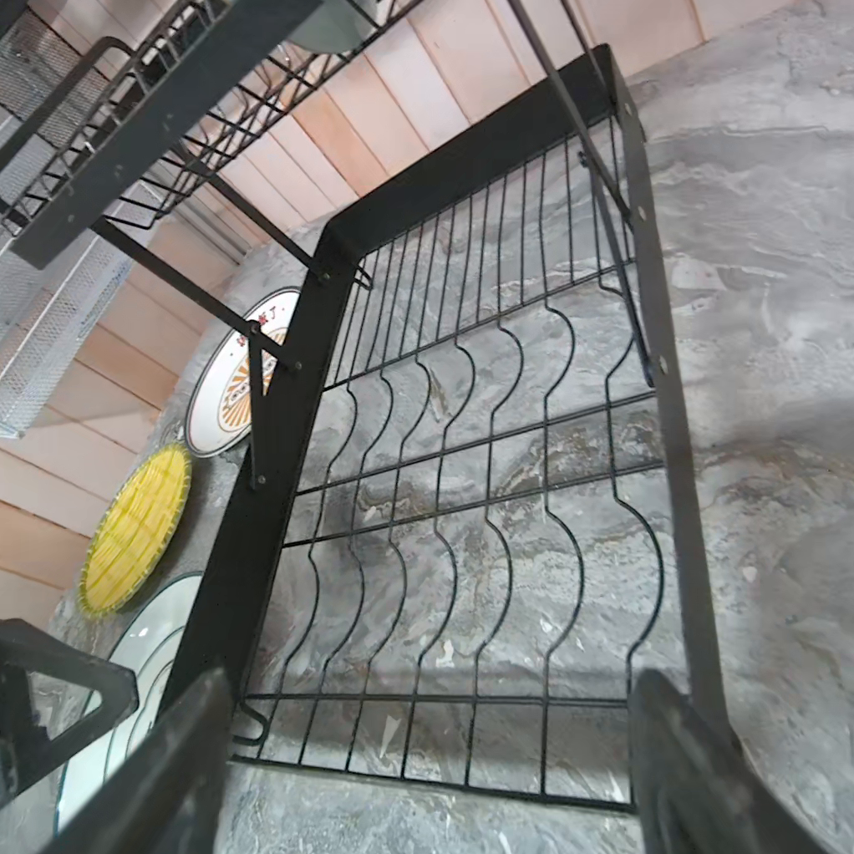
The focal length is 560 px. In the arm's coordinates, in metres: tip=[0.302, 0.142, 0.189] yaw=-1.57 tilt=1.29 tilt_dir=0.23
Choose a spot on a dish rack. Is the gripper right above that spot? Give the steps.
Dish rack: at (458, 568)
Where the gripper would land: (726, 819)
Error right in the picture ≈ -0.107 m
Error up in the picture ≈ 0.118 m
Picture right, in the arm's axes = (cos(yaw), sin(yaw)) = (cos(-1.57), sin(-1.57)) = (0.001, -1.000)
Picture up, in the arm's axes = (-sin(yaw), cos(yaw)) = (1.000, 0.001)
Move = error right * picture right + error up * picture up = -0.107 * (0.001, -1.000) + 0.118 * (1.000, 0.001) = (0.118, 0.107) m
Target = tip + move = (0.302, 0.142) + (0.118, 0.107) = (0.420, 0.249) m
Length of the move = sqrt(0.118^2 + 0.107^2) = 0.159 m
Lined up (within 0.02 m)? 0.159 >= 0.02, so no
